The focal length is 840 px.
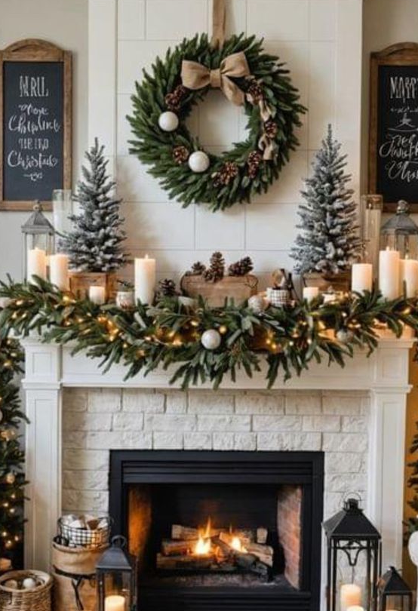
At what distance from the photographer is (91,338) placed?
3581mm

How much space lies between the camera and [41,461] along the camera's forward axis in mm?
3802

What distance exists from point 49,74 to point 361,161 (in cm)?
156

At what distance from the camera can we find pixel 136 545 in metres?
3.96

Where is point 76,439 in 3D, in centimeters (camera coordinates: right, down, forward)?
(-60, 61, 386)

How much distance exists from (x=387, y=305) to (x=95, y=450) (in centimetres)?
146

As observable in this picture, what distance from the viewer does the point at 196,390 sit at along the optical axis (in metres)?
3.82

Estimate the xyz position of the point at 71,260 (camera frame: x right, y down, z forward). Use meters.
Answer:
(-0.61, -0.20, 3.75)

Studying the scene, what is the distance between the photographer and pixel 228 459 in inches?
151

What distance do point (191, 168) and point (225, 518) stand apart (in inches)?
66.8

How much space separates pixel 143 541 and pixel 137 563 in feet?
0.46

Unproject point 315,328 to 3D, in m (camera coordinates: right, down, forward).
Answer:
(0.44, 0.10, 3.52)

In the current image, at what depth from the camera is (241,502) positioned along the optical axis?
411cm

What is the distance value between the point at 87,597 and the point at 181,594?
1.54 feet

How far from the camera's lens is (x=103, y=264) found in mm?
3732

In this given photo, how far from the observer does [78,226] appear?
3.76 metres

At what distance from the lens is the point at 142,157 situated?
3.86 m

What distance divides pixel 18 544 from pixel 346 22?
2.81 m
